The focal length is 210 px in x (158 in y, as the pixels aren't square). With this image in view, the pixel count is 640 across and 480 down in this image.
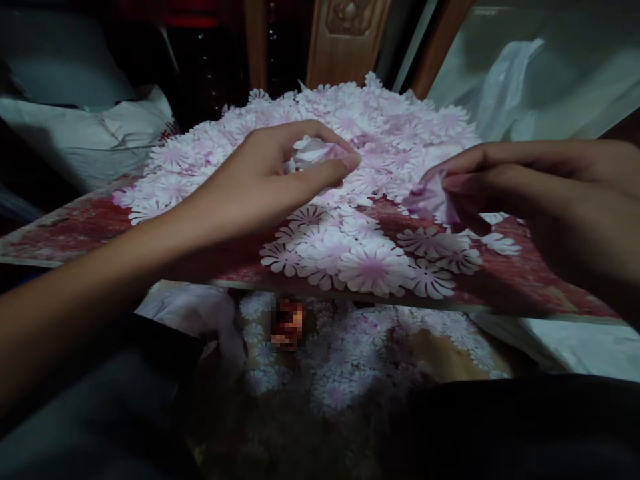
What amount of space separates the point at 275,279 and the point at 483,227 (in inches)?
6.69

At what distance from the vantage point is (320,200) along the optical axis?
295mm

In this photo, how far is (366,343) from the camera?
586mm

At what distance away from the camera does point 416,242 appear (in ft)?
0.86

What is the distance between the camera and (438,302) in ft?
0.69

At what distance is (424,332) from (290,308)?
0.39 meters

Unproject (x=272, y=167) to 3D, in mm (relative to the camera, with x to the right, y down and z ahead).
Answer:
(-27, -54, 114)

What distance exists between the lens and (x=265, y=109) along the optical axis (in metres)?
0.40

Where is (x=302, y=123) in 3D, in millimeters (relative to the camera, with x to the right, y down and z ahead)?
(-12, -99, 132)

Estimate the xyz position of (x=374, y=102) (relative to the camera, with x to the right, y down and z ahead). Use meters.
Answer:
(0.101, -0.345, 0.413)

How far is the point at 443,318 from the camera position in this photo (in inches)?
26.54

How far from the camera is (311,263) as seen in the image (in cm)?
21.2

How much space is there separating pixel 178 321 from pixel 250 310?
0.638 ft

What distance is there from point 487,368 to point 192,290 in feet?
2.77

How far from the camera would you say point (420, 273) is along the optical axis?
0.22m

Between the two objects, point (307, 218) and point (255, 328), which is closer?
point (307, 218)

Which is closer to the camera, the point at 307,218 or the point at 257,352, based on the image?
the point at 307,218

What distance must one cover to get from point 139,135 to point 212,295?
52.7 cm

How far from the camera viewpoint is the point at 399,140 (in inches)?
14.53

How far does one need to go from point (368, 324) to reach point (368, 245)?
508 millimetres
